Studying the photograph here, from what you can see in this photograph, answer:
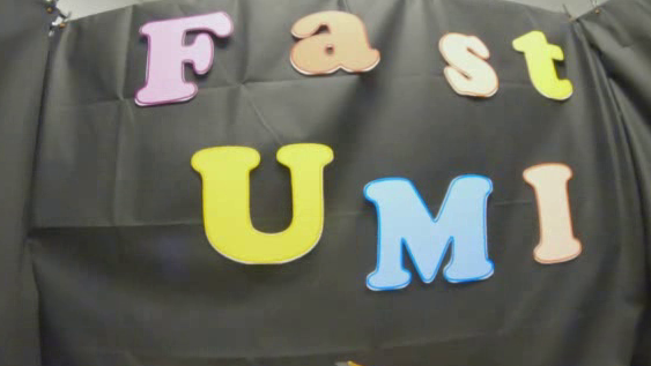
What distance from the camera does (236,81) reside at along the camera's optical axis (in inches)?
39.67

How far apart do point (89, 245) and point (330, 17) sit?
1067mm

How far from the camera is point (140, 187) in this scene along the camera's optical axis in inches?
36.21

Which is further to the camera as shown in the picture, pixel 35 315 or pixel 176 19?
pixel 176 19

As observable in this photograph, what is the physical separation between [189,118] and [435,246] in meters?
0.78

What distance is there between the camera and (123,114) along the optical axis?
958 millimetres

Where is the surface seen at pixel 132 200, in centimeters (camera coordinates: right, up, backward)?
(-52.4, -4.9, -91.1)

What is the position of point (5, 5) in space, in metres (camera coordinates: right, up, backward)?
(-0.961, 0.700, -0.713)

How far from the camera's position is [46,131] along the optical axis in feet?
3.02

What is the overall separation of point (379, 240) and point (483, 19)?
915 millimetres

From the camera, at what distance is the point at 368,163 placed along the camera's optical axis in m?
0.97

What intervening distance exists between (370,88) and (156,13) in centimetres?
77.4

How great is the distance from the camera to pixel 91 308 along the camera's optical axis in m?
0.84

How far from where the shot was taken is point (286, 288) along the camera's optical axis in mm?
911

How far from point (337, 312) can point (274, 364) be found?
234 millimetres

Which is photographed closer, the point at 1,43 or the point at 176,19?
the point at 1,43

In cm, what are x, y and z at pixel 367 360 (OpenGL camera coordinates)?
(13.4, -53.6, -89.2)

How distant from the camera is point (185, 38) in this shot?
3.416 feet

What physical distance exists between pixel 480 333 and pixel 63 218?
1.27m

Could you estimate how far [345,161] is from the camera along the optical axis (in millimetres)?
970
